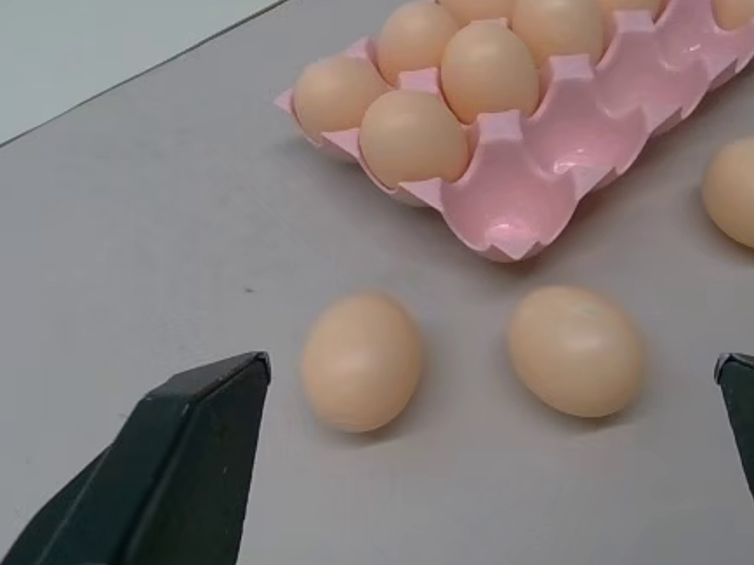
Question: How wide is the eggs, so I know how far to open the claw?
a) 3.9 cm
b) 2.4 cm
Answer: a

